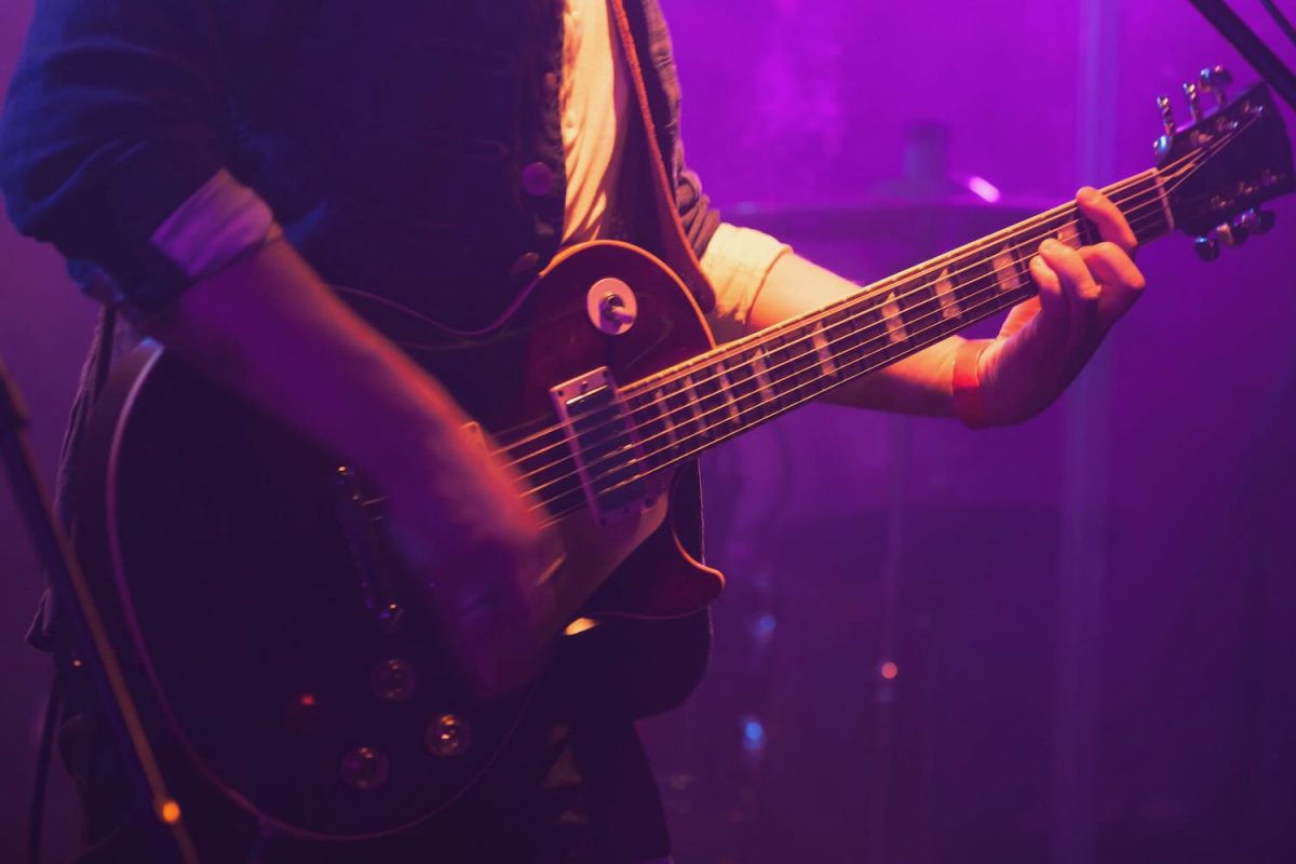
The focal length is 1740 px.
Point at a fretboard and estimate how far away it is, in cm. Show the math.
Pixel: (860, 332)
Opposite edges: (637, 433), (1162, 192)
Size in pixels = sqrt((1162 - 637)^2 + (433 - 192)^2) = 578 px
Actual size ≈ 40.9 cm
Distance from the camera = focal length * actual size / size in pixels = 1740 * 40.9 / 578 = 123.1 cm
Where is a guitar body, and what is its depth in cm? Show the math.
Pixel: (325, 590)
Opposite edges: (138, 688), (704, 331)
Size in pixels = sqrt((704 - 138)^2 + (688 - 331)^2) = 669 px
Actual size ≈ 39.1 cm
Distance from the camera = focal length * actual size / size in pixels = 1740 * 39.1 / 669 = 101.7 cm
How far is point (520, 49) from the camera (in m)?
1.11
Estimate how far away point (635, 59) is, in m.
1.21
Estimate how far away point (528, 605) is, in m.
1.05
